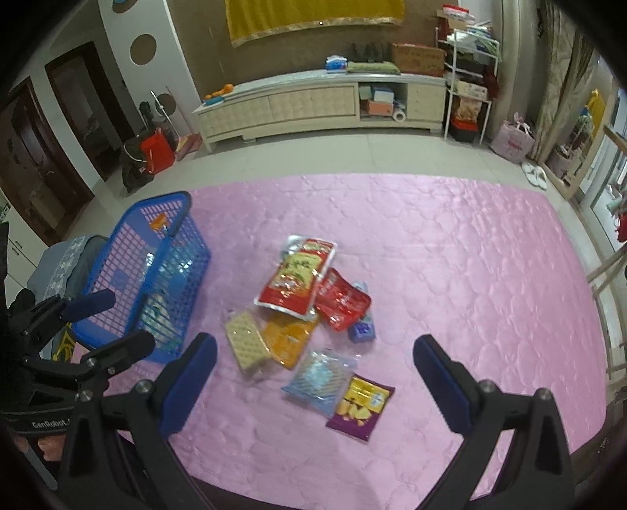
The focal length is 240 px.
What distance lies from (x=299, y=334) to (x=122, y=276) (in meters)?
0.337

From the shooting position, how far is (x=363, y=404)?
9.45 inches

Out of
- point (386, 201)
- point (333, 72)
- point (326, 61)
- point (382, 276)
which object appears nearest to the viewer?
point (382, 276)

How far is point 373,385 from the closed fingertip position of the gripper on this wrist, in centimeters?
17.6

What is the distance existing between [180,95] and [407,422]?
7.694ft

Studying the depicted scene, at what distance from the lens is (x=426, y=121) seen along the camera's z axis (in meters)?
1.280

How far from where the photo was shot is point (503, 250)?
325 mm

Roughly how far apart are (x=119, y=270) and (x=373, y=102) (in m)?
1.567

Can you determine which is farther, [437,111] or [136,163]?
[136,163]

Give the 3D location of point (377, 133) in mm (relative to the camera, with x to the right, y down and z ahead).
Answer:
(412, -870, 1373)

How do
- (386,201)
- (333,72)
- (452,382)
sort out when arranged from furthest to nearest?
1. (333,72)
2. (386,201)
3. (452,382)

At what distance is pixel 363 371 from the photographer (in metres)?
0.270

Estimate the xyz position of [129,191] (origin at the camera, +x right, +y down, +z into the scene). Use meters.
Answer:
(-1.622, -0.654, 1.569)

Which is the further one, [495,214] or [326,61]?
[326,61]

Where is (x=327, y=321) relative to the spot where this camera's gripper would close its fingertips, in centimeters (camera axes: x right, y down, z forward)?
(1.5, 3.4, 17.4)

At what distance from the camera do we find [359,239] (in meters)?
0.380

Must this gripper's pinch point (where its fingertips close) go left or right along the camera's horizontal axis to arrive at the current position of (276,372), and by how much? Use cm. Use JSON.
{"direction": "left", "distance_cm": 5.0}

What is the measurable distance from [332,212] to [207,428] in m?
0.402

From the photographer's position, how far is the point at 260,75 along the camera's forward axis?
4.459ft

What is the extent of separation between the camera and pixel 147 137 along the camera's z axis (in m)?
1.374

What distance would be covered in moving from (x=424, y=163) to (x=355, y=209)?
104.1 cm

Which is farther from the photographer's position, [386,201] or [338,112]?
[338,112]

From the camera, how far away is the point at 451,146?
4.088ft

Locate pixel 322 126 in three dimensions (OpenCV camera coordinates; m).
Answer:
(0.054, -0.927, 1.403)

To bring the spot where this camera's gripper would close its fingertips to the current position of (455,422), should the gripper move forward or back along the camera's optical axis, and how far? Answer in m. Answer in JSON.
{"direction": "back", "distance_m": 0.069}

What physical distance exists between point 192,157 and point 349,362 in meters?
1.946

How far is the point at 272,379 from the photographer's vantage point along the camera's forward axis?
0.279 meters
